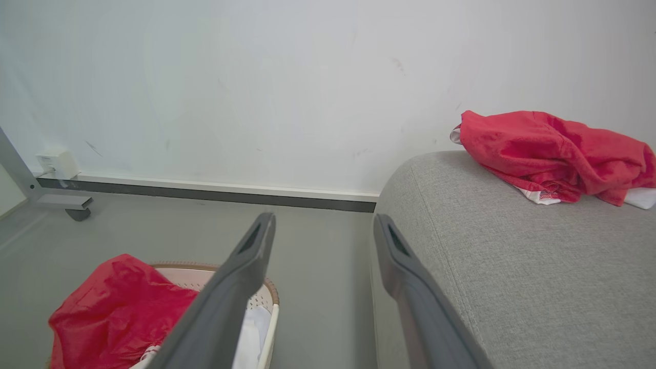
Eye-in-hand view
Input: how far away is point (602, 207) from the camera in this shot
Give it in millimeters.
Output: around 263 mm
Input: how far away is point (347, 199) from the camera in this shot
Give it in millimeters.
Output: around 792 mm
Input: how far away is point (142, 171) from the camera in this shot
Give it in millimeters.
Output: around 813 mm
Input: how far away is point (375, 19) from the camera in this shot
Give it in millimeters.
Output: around 517 mm
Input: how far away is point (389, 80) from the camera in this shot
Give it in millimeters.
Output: around 586 mm
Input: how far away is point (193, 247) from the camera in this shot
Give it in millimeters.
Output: around 689 mm
